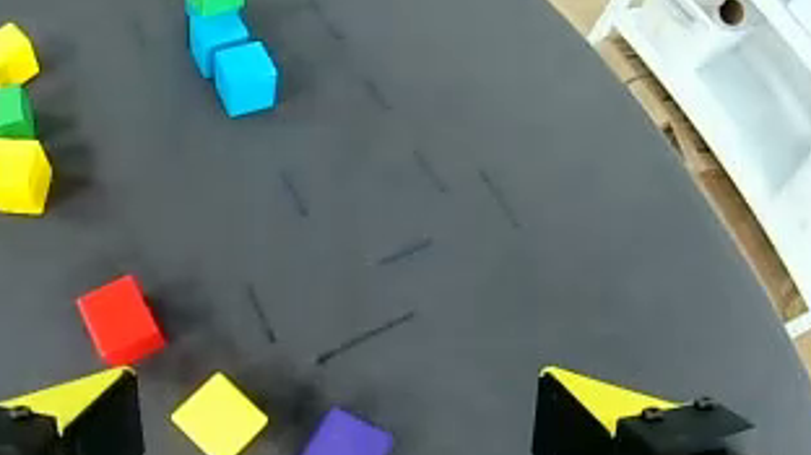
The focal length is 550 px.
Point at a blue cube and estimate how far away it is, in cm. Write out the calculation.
Position in the image: (245, 71)
Endpoints: (237, 46), (255, 111)
Apparent span = sqrt((255 - 237)^2 + (111 - 46)^2) = 67 px
True span ≈ 4.1 cm
Distance from the camera = focal length * true span / apparent span = 550 * 4.1 / 67 = 33.7 cm
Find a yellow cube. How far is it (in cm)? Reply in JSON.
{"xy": [217, 417], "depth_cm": 21.2}
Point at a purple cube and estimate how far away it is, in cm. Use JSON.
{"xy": [349, 448], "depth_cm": 21.5}
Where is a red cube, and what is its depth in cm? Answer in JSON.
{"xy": [118, 318], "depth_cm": 22.5}
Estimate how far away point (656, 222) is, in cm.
35.0
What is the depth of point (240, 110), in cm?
32.7
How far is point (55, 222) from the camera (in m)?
0.272
